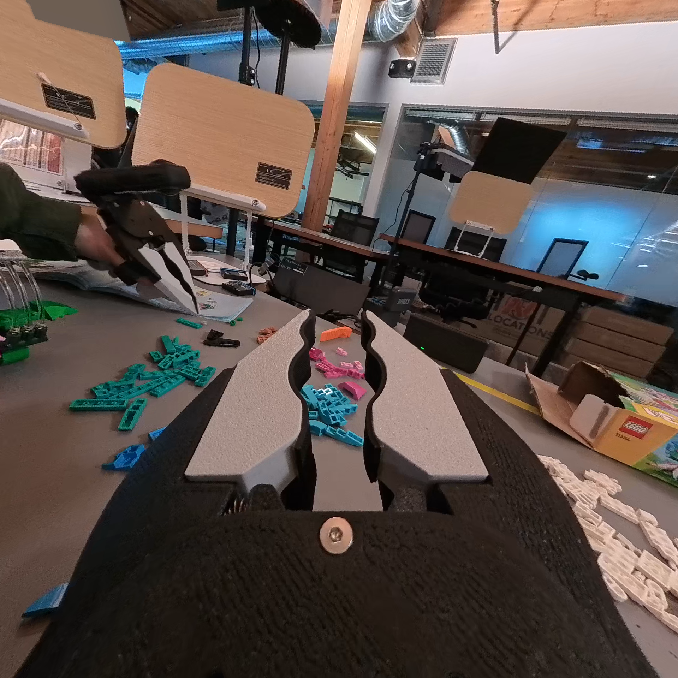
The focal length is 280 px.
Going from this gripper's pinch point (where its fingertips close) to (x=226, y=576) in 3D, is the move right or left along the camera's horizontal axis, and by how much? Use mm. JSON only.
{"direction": "left", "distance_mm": 18}

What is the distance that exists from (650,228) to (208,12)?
6438 mm

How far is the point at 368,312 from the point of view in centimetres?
13.0

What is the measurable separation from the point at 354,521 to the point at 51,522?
0.571 ft

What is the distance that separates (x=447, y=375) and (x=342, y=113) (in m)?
3.392

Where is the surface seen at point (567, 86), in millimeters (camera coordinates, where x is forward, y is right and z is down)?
(2768, 2225, -2455)

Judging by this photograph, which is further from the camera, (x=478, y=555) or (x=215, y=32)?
(x=215, y=32)

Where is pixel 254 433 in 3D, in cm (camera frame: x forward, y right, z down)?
(7.3, -2.2, 2.4)

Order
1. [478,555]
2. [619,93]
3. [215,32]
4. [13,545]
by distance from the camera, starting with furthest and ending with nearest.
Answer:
[215,32] > [619,93] > [13,545] > [478,555]

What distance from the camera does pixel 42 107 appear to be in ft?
1.685

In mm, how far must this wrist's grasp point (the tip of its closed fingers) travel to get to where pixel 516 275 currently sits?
1609

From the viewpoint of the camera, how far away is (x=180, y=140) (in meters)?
0.572

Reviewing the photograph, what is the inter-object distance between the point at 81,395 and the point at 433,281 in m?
2.531

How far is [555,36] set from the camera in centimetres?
273.7

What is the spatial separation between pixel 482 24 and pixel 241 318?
4.405 meters

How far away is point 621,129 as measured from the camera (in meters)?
2.742

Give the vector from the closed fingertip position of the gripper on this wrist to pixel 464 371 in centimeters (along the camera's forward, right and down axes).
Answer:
(30.8, 20.5, 6.7)

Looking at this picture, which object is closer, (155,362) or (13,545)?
(13,545)

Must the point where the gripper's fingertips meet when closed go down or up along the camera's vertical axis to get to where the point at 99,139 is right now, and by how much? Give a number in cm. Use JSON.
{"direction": "up", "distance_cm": 38.5}

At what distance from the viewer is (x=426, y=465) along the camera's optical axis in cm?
6.6

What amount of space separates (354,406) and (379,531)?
23.1cm

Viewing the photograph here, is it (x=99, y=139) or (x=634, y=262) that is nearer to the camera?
(x=99, y=139)

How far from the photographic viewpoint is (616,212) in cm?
287.2

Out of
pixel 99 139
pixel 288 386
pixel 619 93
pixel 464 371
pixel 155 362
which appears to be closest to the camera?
pixel 288 386

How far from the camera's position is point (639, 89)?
8.325 ft

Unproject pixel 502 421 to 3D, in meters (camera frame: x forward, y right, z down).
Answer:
(0.077, 0.044, 0.022)

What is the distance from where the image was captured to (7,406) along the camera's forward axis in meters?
0.190
